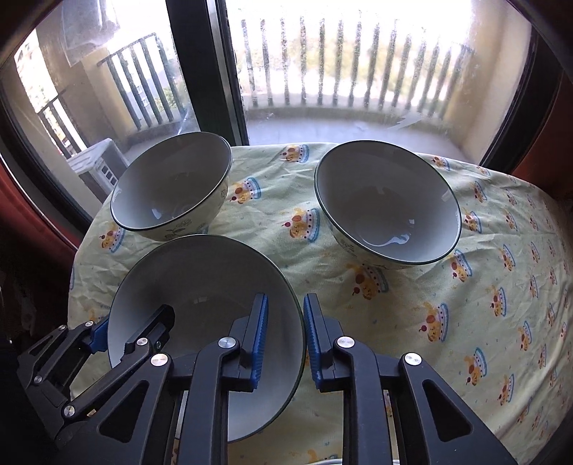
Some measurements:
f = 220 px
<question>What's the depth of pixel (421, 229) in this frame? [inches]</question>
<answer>6.7 in.</answer>
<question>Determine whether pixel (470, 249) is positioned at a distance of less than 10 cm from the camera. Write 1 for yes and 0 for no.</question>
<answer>0</answer>
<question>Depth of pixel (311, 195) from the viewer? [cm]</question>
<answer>Depth: 23.4 cm.</answer>
